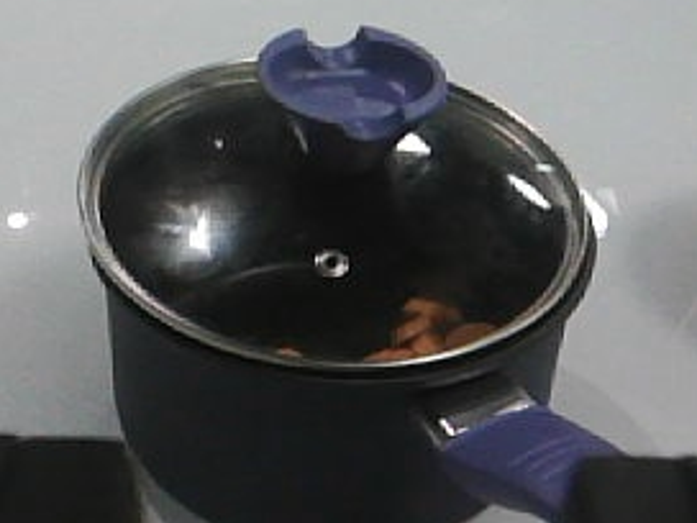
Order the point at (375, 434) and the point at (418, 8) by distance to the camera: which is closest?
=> Comparing how far the point at (375, 434) and the point at (418, 8) are from the camera, the nearer is the point at (375, 434).
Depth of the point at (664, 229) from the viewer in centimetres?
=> The camera depth at the point at (664, 229) is 57.3 centimeters.
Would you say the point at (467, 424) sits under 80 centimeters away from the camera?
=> yes
